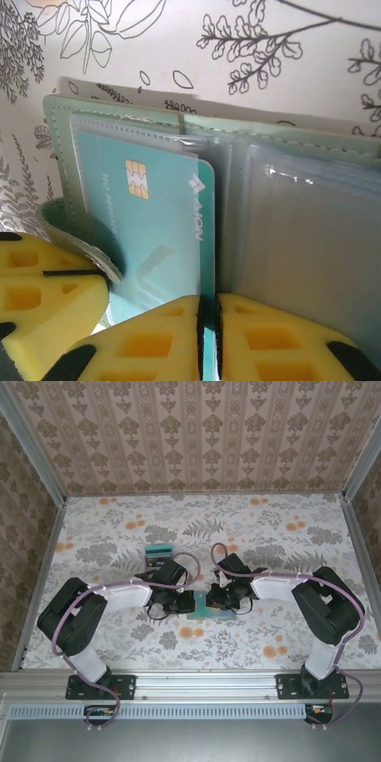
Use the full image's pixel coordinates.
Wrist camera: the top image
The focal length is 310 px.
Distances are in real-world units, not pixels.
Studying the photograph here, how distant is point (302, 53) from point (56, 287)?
10.2cm

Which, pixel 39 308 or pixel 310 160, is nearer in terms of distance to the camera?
pixel 310 160

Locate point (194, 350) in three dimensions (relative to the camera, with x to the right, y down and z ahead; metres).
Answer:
(0.001, 0.031, 0.061)

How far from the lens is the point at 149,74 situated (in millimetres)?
85

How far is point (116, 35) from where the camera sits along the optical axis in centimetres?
8.8

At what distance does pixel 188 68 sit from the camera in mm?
77

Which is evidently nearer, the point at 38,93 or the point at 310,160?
the point at 310,160

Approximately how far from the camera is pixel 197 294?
0.290 ft

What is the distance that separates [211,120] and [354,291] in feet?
0.160

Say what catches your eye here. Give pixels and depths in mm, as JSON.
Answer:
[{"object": "teal plastic credit card", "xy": [155, 230], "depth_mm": 93}]

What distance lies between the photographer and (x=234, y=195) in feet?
0.242

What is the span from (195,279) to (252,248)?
0.022m

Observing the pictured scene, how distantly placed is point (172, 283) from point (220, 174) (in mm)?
42

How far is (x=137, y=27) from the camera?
0.269 feet

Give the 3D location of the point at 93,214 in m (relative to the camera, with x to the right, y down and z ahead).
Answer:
(-0.035, 0.009, 0.113)

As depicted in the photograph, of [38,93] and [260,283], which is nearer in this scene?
[260,283]

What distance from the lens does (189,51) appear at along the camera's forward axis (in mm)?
75

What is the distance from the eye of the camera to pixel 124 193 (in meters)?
0.096
